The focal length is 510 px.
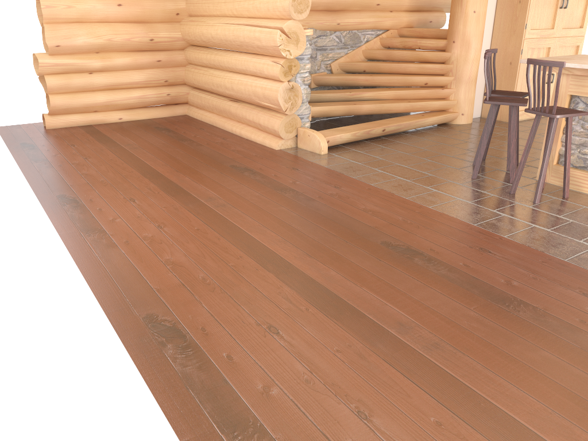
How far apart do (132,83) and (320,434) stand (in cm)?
759

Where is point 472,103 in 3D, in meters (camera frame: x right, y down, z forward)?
(2.93, -1.92, 8.36)

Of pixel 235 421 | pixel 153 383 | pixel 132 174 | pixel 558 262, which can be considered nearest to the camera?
pixel 235 421

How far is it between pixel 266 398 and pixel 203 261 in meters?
1.55

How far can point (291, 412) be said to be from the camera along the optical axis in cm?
236

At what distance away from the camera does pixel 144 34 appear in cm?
827

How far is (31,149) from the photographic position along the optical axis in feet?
22.6

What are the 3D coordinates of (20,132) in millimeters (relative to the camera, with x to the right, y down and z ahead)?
(-4183, -1339, 7785)

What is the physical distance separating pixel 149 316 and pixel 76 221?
6.00 feet

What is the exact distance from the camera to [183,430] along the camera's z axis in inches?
89.0

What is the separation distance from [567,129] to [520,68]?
3859 millimetres

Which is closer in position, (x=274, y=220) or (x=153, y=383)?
(x=153, y=383)

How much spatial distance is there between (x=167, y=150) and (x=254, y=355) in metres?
4.64

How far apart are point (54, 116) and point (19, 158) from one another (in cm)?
187

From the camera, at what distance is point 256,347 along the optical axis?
9.24 feet

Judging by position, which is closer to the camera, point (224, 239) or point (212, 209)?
point (224, 239)

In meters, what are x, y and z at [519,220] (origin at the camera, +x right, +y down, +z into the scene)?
(2.00, 0.00, 4.53)

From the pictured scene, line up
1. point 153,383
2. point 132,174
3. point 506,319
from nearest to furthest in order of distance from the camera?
point 153,383
point 506,319
point 132,174

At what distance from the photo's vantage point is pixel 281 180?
18.4ft

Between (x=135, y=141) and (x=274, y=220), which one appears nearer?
(x=274, y=220)

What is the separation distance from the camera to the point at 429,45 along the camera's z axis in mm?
8360

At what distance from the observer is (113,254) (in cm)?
389

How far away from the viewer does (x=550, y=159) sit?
5.44 meters
